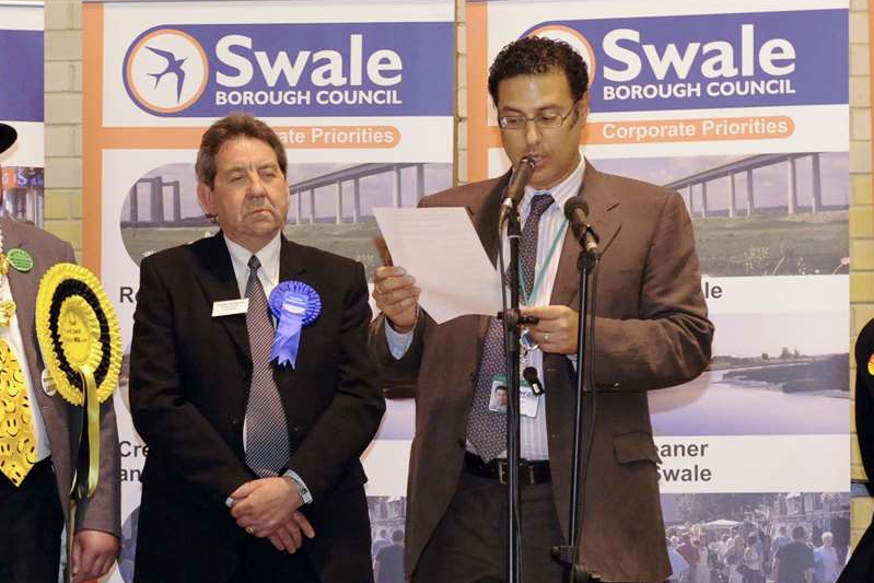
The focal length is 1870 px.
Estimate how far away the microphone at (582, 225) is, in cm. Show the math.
Edge pixels: (570, 198), (594, 262)
Real span across the view: about 12.4 cm
Span in the image = sqrt((594 - 570)^2 + (262 - 198)^2) = 68 px
Depth = focal length * real span / span in the image = 1870 * 12.4 / 68 = 341.0 cm
